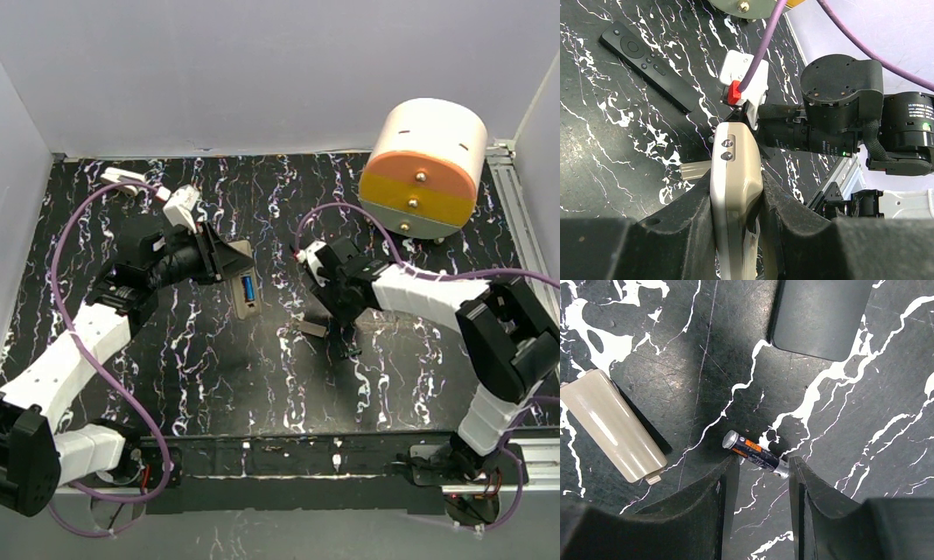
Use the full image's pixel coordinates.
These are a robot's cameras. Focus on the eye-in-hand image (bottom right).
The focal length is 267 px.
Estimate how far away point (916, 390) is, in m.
0.155
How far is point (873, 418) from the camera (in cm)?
15.8
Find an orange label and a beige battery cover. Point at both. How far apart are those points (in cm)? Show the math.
Orange label: pixel (756, 454), depth: about 14.8 cm
Beige battery cover: pixel (610, 426), depth: about 12.9 cm
Gap in the image plane: about 7.1 cm
Depth gap = 14.8 - 12.9 = 1.9 cm
Distance = sqrt(gap in the image plane^2 + depth gap^2) = sqrt(7.1^2 + 1.9^2) = 7.3 cm
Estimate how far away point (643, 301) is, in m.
0.112
